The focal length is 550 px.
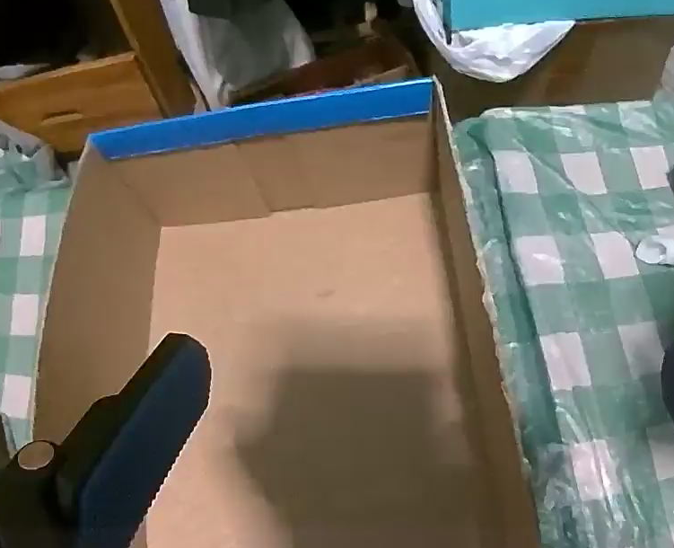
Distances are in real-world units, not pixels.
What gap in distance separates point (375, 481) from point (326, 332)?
0.100 meters

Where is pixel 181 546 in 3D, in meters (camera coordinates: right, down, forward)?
(-0.102, 0.173, 0.308)

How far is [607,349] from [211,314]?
259 millimetres

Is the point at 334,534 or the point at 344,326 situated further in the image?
the point at 344,326

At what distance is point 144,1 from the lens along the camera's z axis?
27.70 inches

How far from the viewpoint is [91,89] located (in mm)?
784

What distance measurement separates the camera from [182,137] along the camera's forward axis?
0.320 meters

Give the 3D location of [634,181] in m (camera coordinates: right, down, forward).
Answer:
(0.218, -0.064, 0.359)

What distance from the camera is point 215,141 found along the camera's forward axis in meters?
0.324

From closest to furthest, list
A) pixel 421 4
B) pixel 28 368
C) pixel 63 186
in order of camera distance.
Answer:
pixel 28 368 < pixel 63 186 < pixel 421 4

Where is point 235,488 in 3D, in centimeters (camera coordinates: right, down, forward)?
(-6.6, 13.3, 32.1)

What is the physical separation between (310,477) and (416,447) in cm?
6.5

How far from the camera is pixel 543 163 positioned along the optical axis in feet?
1.205

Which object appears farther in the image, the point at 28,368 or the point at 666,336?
the point at 28,368

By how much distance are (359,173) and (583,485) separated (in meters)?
0.239

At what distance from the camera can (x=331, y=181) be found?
364 mm

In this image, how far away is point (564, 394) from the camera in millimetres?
297

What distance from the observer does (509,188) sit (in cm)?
35.8

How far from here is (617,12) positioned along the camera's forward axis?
1.622 feet

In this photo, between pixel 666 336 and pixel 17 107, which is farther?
pixel 17 107

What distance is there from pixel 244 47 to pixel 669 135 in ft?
1.960

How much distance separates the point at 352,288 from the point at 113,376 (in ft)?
0.546

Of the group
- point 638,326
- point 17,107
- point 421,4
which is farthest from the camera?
point 17,107
